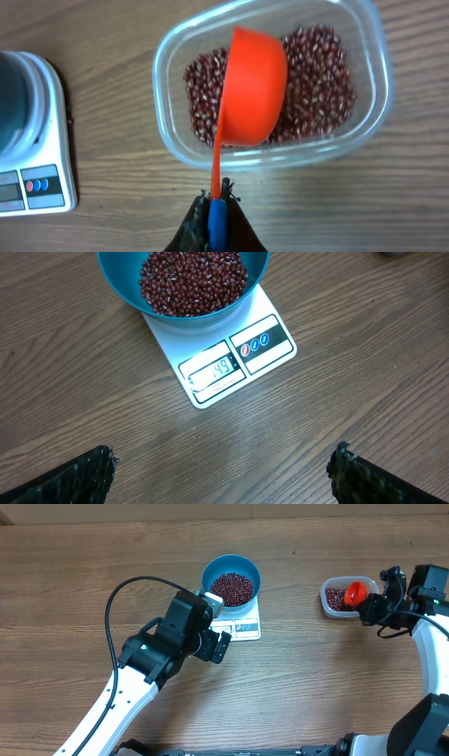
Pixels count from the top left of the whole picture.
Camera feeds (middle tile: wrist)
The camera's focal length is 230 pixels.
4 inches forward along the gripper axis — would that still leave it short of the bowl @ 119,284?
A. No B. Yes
B
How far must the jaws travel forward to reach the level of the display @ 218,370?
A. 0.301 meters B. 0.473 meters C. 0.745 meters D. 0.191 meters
D
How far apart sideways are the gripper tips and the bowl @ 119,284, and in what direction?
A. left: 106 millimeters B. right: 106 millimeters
A
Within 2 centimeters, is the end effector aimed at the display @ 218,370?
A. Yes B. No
B
